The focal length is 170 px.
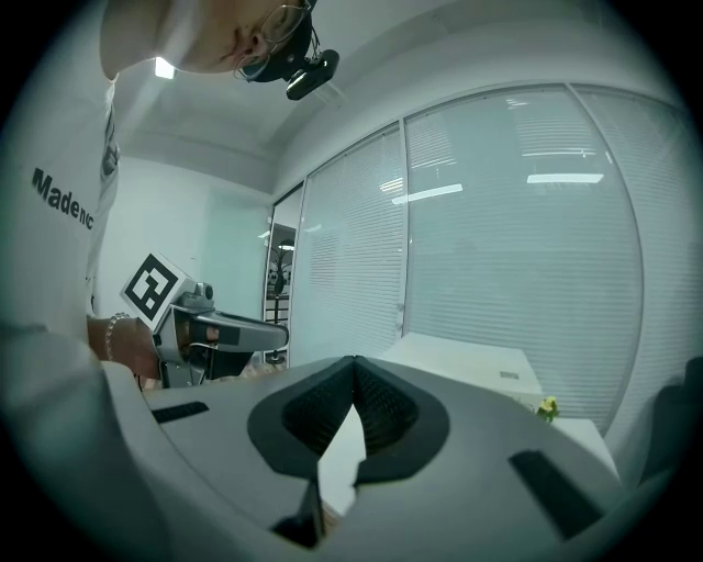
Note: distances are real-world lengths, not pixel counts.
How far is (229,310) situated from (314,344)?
1.329 m

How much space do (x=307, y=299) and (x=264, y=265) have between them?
3.860ft

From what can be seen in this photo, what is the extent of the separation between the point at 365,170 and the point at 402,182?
35.0 centimetres

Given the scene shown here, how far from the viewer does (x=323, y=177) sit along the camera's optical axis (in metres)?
1.336

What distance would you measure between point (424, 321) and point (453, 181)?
65.2cm

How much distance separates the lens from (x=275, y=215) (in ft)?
7.062

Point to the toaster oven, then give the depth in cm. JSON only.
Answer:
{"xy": [473, 368], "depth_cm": 29.2}

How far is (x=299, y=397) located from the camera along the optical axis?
2.45 inches

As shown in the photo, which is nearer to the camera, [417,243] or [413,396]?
[413,396]

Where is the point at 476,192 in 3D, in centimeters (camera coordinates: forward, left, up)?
(56.0, -52.4, 36.7)

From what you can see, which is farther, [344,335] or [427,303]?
[344,335]

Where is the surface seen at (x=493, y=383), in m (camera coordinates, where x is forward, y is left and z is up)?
(0.226, -0.268, -0.198)

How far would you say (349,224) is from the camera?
3.474 ft

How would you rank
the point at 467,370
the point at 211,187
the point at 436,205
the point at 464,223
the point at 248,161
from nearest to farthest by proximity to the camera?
the point at 467,370
the point at 464,223
the point at 436,205
the point at 211,187
the point at 248,161

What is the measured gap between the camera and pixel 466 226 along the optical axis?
1.943ft

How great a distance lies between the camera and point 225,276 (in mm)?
1720

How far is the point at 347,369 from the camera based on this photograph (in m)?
0.094

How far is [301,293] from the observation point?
1.360 meters
